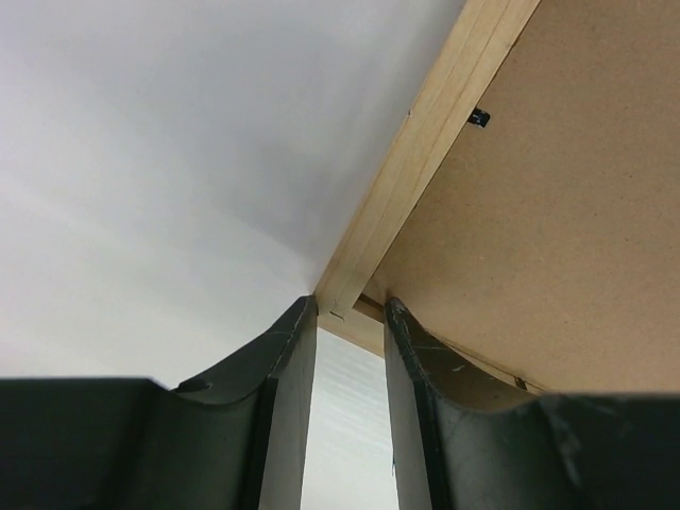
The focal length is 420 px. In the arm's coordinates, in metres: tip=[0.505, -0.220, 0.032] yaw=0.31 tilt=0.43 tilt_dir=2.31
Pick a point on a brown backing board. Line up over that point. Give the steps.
Brown backing board: at (532, 255)
Where the gripper would land: (348, 306)
Gap right in the image ≈ 0.060 m
Gap up in the image ≈ 0.024 m
Image right, in the arm's axes = (cos(yaw), sin(yaw)) = (cos(0.31), sin(0.31)) = (0.952, 0.305)
Image up, in the arm's axes = (-sin(yaw), cos(yaw)) = (-0.305, 0.952)
Move = gap right × image right + gap up × image up = 0.060 × (0.952, 0.305) + 0.024 × (-0.305, 0.952) = (0.050, 0.041) m
Goal = tip + move = (0.505, -0.220) + (0.050, 0.041) = (0.555, -0.179) m
Length of the move = √(0.050² + 0.041²) = 0.065 m
Lined up already (within 0.02 m)? 0.065 ≥ 0.02, so no
